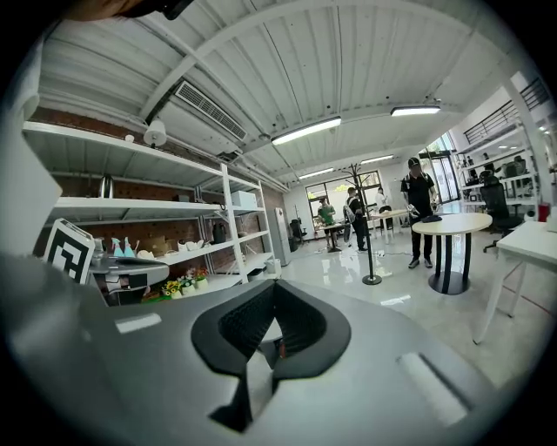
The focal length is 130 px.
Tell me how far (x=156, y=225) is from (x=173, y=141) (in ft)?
3.631

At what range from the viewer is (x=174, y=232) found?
52.98 inches

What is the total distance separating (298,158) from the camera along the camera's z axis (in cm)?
354.8

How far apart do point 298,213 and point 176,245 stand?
184.57 inches

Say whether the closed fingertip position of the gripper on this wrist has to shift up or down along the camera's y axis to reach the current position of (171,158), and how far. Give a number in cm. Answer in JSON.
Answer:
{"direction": "up", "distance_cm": 57.7}

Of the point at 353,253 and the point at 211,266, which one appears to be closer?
the point at 211,266

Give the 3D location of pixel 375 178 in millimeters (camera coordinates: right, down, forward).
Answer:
(3960, -1785, 4497)

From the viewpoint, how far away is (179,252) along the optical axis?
36.66 inches

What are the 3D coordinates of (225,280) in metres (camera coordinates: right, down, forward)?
(-0.586, 0.650, 1.341)

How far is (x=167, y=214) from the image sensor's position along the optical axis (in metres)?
1.054

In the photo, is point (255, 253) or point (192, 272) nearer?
point (192, 272)

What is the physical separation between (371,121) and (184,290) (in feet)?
13.418

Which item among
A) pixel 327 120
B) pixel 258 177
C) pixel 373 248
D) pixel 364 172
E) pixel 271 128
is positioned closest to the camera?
pixel 327 120

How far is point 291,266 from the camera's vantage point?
9.955 ft

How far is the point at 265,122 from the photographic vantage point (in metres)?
1.932

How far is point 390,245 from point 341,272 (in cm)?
169.9

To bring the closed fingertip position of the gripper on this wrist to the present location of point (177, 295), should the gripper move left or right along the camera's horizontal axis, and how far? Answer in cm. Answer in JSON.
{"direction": "left", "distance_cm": 87.1}

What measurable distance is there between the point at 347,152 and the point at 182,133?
4.028m

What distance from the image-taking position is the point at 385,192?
435.4 cm

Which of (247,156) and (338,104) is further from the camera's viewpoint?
(247,156)

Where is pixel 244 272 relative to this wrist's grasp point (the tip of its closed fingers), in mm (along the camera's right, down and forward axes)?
(-394, 538, 1353)

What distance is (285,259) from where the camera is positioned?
314.8 centimetres

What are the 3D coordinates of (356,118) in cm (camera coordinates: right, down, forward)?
(136.3, -179.9, 174.5)

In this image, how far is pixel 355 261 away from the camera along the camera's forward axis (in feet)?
7.897

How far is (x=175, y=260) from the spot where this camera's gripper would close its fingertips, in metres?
1.007

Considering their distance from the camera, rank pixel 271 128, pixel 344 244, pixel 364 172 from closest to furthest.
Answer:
1. pixel 271 128
2. pixel 344 244
3. pixel 364 172

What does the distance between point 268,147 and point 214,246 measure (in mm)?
2559
